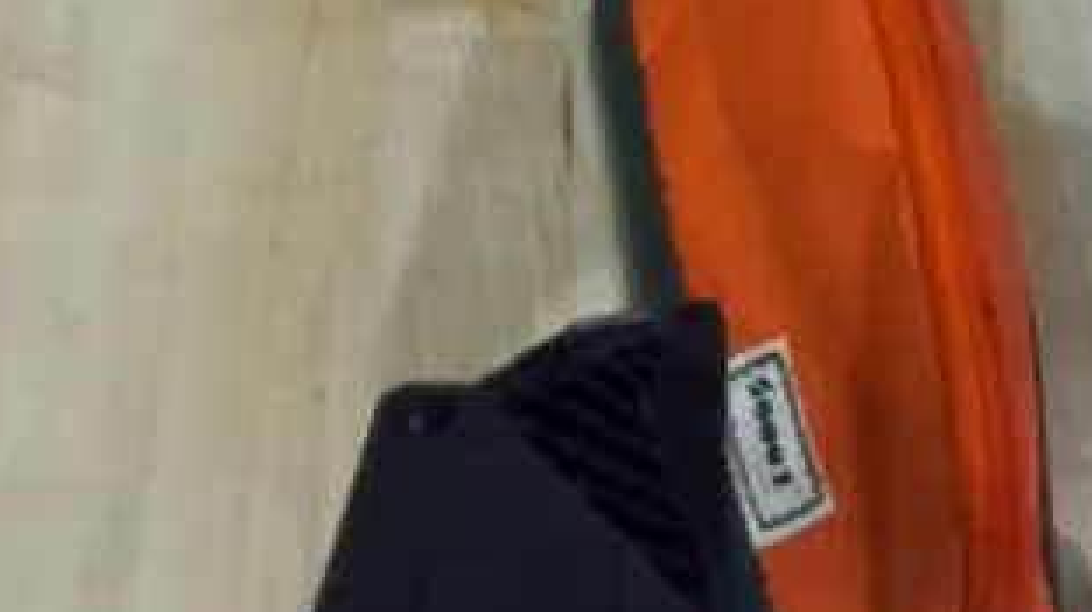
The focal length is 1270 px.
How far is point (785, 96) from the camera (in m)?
0.255
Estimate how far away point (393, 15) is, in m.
0.338
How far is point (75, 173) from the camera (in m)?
0.297
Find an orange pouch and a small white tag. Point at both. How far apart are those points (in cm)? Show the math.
Orange pouch: pixel (789, 68), depth: about 25.4 cm
Small white tag: pixel (771, 449), depth: about 24.8 cm
Difference across the image: about 7.5 cm
Depth difference = 25.4 - 24.8 = 0.6 cm
Straight-line distance = sqrt(difference across the image^2 + depth difference^2) = sqrt(7.5^2 + 0.6^2) = 7.5 cm
